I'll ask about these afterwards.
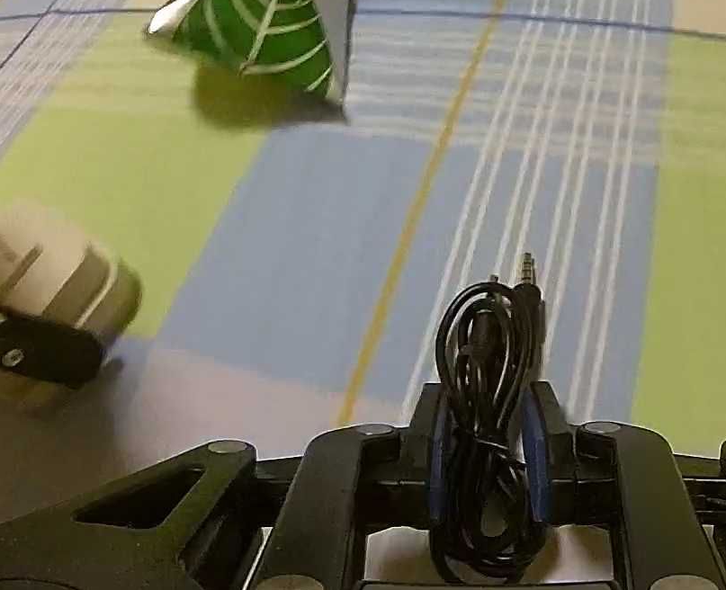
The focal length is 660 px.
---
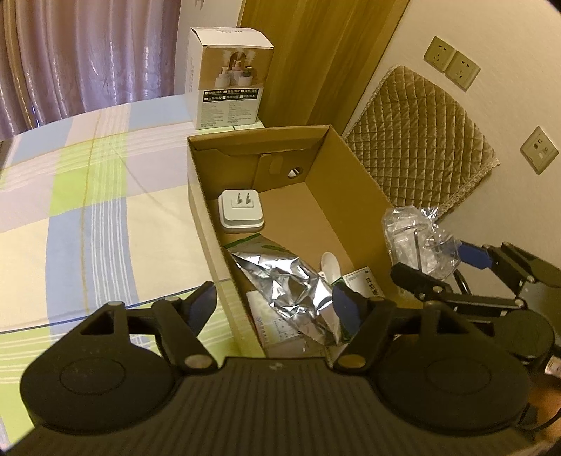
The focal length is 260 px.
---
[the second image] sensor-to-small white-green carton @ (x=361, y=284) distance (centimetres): 33.8
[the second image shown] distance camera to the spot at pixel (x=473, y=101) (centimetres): 49.3
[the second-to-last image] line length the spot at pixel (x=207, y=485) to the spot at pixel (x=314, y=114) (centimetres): 19.7
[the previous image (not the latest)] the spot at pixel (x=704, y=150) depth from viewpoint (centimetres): 20.4
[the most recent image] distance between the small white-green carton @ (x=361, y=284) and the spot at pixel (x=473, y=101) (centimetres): 60.2
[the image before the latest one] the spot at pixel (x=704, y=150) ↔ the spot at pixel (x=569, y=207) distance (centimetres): 5.4
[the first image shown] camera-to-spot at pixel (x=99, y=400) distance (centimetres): 21.0
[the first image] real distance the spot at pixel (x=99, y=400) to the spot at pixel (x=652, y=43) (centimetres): 24.4
